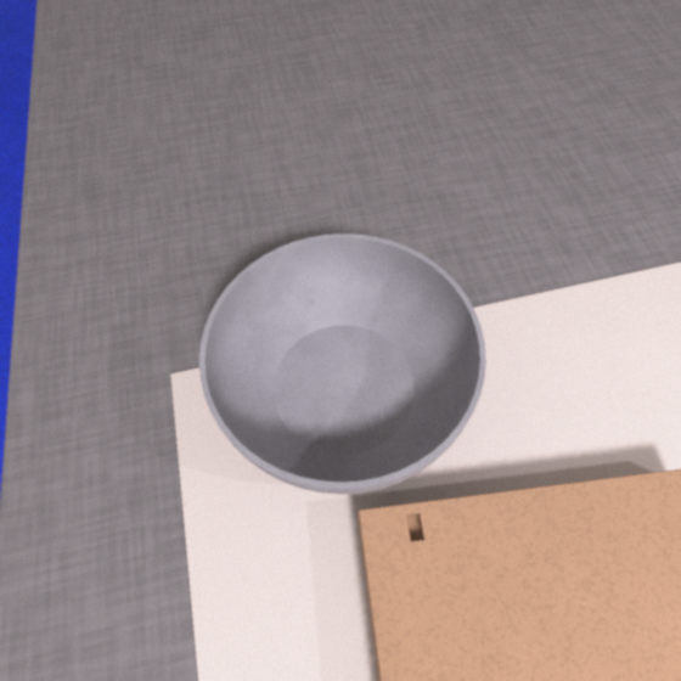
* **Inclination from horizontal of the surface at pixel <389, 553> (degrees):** 0°
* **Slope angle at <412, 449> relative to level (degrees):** 49°
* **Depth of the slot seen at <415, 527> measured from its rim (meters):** 0.009 m
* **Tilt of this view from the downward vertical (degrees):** 29°
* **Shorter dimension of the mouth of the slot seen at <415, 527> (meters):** 0.007 m
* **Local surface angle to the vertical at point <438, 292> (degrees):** 10°
